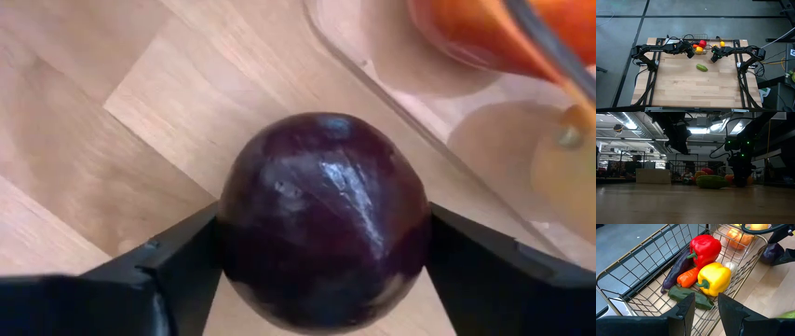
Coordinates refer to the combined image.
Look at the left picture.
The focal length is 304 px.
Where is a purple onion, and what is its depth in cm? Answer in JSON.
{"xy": [323, 219], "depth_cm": 7.5}
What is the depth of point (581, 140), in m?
0.094
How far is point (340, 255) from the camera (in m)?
0.074
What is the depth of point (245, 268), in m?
0.081
